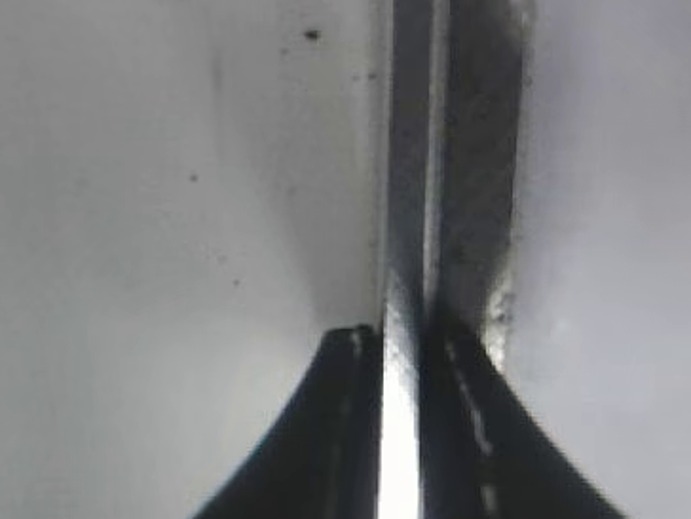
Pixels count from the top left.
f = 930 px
* **camera depth of the surface at (44, 489):** 13.3 centimetres
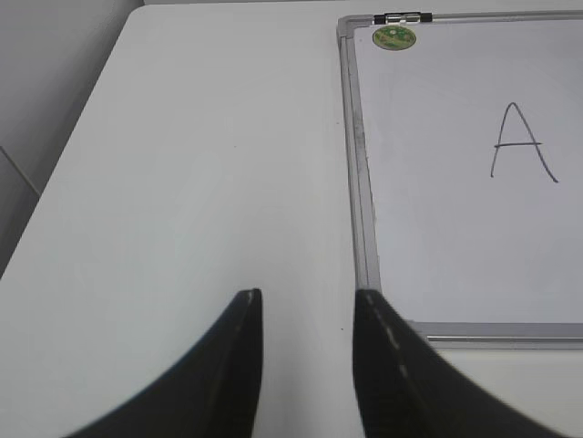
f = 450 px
* **camera depth of the surface at (581, 315):** 34.8 centimetres
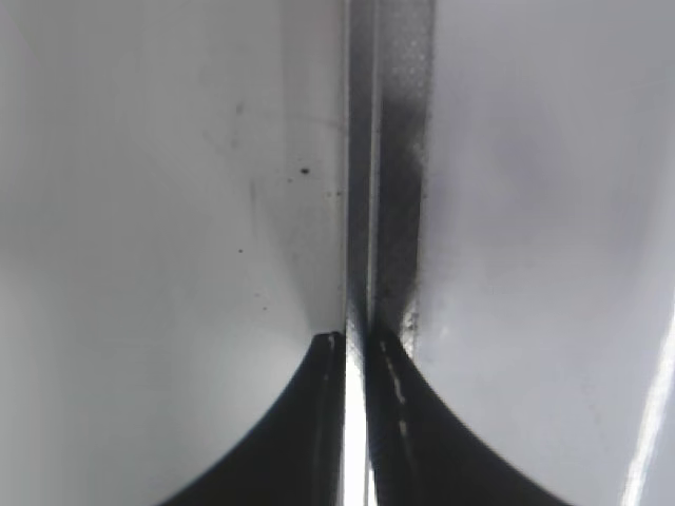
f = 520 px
* **camera depth of the surface at (259, 298):** 12.0 centimetres
